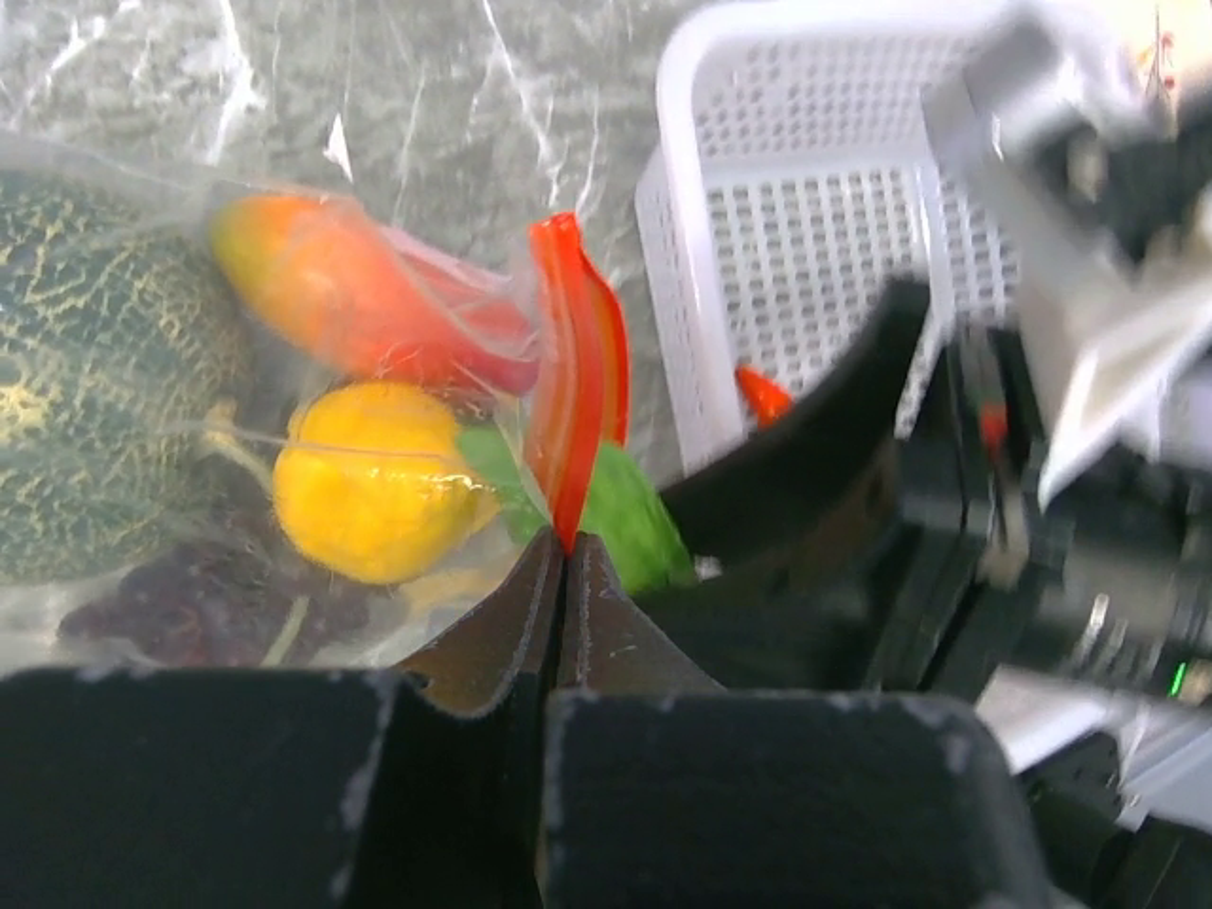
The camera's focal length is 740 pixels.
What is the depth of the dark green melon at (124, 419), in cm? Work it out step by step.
Actual size ≈ 13.6 cm
Edge pixels: (124, 201), (124, 565)
Apparent size = 565 − 201 = 364 px
Depth = focal length × actual size ÷ apparent size = 740 × 13.6 ÷ 364 = 27.6 cm
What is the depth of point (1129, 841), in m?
0.45
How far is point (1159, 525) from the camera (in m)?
0.15
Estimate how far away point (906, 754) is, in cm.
3.2
